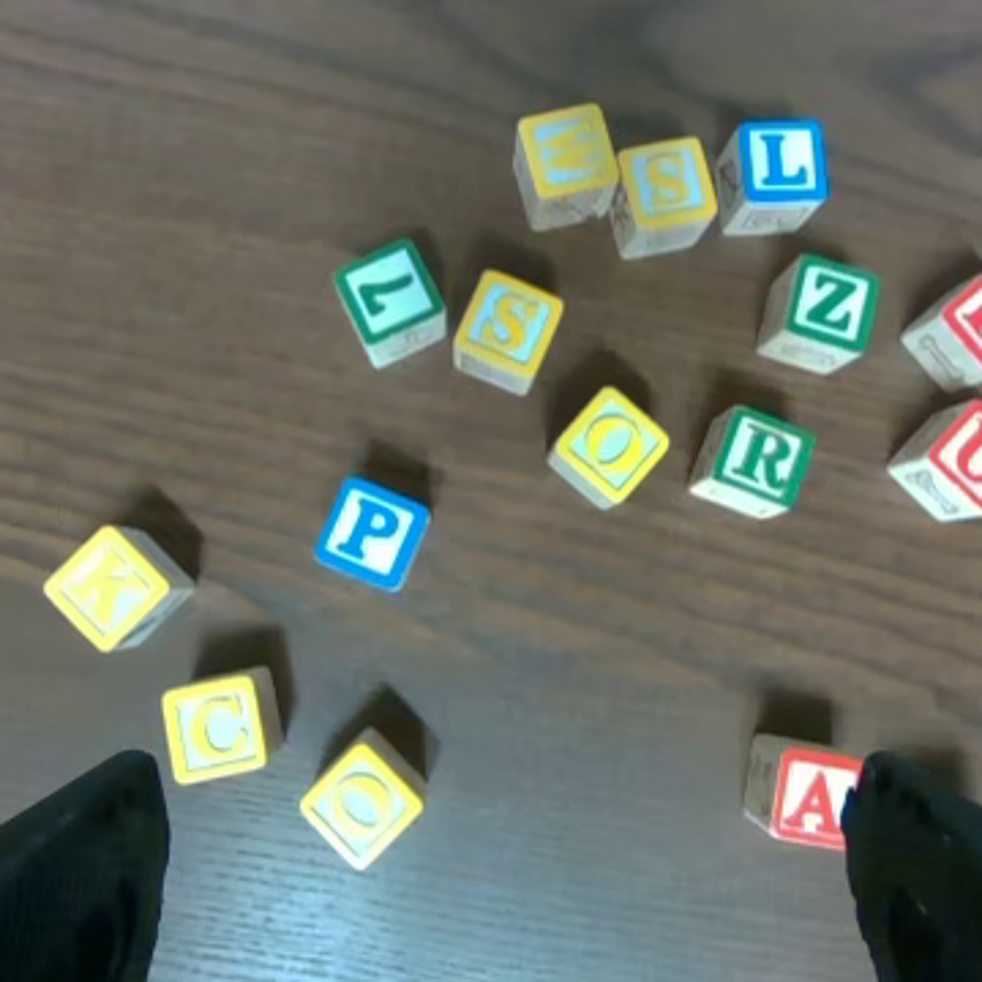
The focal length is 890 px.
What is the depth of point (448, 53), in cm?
34.5
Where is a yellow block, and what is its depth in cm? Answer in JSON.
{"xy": [364, 800], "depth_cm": 28.4}
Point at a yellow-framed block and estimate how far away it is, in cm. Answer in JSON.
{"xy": [216, 710], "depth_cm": 28.4}
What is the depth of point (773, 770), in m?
0.297
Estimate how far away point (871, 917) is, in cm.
8.7
